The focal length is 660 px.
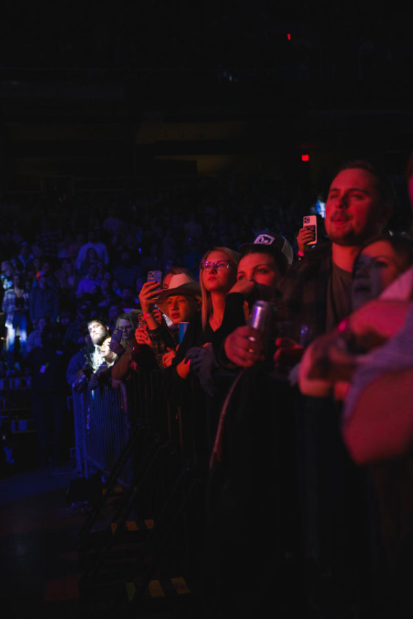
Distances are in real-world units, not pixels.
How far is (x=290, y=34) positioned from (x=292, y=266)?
21.1 m

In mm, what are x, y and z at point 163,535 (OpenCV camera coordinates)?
(-217, 1143, 3332)

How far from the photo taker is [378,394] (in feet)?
3.49

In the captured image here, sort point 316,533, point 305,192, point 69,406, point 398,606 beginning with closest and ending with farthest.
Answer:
point 398,606 → point 316,533 → point 69,406 → point 305,192

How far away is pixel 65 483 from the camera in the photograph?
834cm

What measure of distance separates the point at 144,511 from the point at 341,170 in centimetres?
348

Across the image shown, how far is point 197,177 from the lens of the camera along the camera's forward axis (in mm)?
24109

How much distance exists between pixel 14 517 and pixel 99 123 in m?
17.9

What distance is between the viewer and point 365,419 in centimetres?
108

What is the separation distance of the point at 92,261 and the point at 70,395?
113 inches

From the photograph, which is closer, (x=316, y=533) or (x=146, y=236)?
(x=316, y=533)

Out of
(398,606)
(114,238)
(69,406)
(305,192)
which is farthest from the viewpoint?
(305,192)

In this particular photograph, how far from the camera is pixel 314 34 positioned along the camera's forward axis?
2238 centimetres

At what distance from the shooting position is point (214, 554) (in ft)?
6.76

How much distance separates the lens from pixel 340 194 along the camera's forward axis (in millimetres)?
2227

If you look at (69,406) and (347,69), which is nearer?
(69,406)

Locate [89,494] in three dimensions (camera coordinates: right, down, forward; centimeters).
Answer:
(-115, 182, 647)

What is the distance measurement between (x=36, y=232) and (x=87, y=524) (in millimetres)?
11605

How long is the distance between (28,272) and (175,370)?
9474 millimetres

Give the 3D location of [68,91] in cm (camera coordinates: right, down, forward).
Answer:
(-417, -661, 1992)

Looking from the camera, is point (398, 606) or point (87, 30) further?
point (87, 30)

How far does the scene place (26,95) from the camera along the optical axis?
64.6 ft

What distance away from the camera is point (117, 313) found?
31.7 feet
